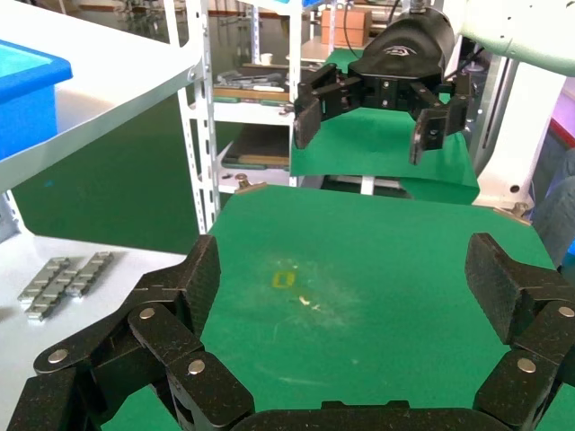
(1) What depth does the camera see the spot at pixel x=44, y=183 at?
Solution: That's 103.1 inches.
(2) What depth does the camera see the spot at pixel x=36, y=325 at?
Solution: That's 28.1 inches.
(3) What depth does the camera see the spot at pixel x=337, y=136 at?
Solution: That's 60.5 inches.
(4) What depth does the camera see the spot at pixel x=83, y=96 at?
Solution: That's 18.7 inches.
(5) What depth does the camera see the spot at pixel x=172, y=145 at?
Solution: That's 124.9 inches.
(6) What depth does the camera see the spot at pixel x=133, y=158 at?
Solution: That's 116.8 inches.
